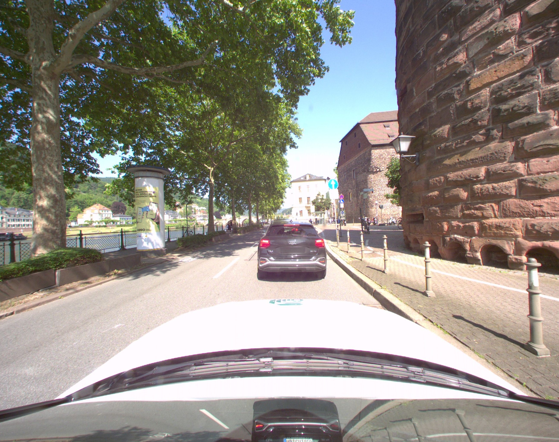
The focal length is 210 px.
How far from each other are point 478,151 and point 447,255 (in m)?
2.72

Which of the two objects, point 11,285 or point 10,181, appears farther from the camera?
point 10,181

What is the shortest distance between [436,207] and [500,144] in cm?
188

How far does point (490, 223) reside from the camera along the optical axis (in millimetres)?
4801

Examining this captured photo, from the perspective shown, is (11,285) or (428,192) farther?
(428,192)

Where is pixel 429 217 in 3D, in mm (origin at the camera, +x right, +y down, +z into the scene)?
(4313, -82, 6193)

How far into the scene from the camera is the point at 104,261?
22.1 feet

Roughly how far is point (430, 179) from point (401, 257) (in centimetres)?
244

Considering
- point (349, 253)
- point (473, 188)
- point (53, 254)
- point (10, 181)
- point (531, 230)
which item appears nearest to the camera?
point (531, 230)

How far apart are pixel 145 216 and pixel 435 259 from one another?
38.1 ft

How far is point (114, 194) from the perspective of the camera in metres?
18.6

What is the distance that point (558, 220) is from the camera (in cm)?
405

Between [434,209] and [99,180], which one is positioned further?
[99,180]

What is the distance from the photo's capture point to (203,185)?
2587 cm

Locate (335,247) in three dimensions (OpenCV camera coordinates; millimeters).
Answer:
(2320, 1227, 9331)

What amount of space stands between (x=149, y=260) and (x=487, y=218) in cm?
1168

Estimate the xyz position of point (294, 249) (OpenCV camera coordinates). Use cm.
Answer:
(26, 70, 506)

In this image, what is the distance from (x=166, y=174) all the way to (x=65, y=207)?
5213 mm

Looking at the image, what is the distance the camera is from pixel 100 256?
659cm

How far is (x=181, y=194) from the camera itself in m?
22.9

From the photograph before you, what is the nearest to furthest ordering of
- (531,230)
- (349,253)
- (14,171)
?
(531,230)
(349,253)
(14,171)

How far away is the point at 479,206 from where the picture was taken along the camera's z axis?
16.4ft

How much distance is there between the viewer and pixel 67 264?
5548 mm
